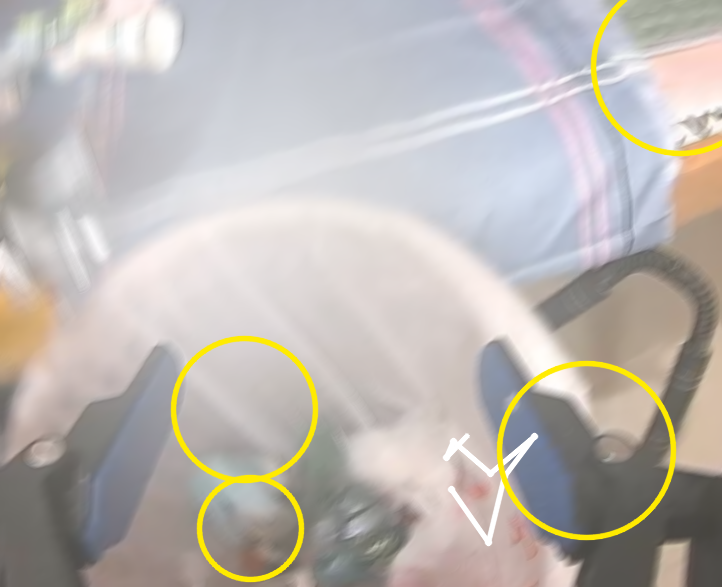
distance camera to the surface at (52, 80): 0.425 metres
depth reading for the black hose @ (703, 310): 0.345 metres
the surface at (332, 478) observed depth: 0.347 metres
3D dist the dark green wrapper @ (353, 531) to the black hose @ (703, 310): 0.319 metres
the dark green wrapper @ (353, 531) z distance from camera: 0.303 metres
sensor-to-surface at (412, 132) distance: 0.310 metres
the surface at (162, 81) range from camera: 0.380 metres
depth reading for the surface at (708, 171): 0.312 metres
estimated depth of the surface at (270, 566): 0.338 metres
